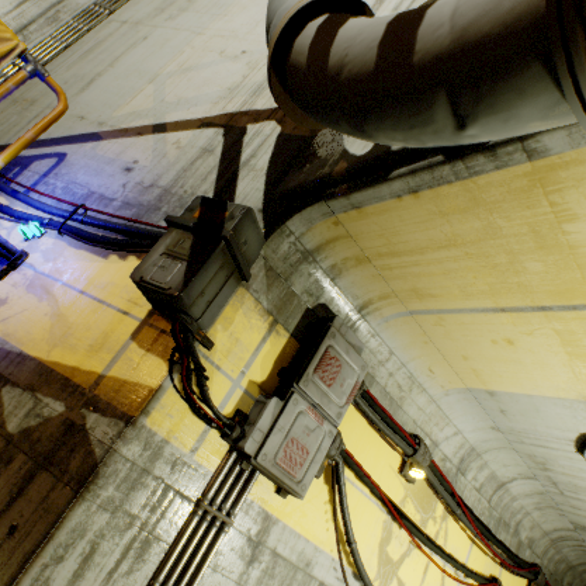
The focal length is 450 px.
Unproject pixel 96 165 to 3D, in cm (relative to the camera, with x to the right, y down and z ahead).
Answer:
(-179, -115, 404)

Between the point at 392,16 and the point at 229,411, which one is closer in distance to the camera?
the point at 392,16

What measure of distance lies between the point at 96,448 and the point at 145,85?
382cm

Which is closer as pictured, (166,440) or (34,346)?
(166,440)

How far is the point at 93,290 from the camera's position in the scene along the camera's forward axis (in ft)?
10.4

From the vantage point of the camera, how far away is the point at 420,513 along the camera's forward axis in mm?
4207

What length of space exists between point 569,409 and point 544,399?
18 centimetres

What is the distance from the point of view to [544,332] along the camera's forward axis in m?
3.01

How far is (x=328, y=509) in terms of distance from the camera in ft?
11.4

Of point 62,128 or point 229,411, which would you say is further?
point 62,128

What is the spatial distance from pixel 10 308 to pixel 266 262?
6.21 feet

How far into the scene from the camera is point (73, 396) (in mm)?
2701

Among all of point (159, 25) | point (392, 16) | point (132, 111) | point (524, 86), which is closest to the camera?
point (524, 86)

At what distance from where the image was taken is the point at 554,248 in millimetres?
2460

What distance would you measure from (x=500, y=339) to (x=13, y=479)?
327 centimetres

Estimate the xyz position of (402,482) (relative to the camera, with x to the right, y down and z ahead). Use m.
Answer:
(0.98, 1.72, 4.06)

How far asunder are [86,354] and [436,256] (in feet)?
7.74

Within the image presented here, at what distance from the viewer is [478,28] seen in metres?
1.40

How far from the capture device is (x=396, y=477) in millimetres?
4018

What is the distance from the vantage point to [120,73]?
194 inches

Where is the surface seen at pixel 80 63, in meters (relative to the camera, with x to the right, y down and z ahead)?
(-2.47, -2.65, 5.20)

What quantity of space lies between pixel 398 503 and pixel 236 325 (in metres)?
2.34

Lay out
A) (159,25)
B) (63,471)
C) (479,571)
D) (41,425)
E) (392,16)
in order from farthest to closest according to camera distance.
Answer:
(159,25) > (479,571) > (41,425) > (63,471) > (392,16)
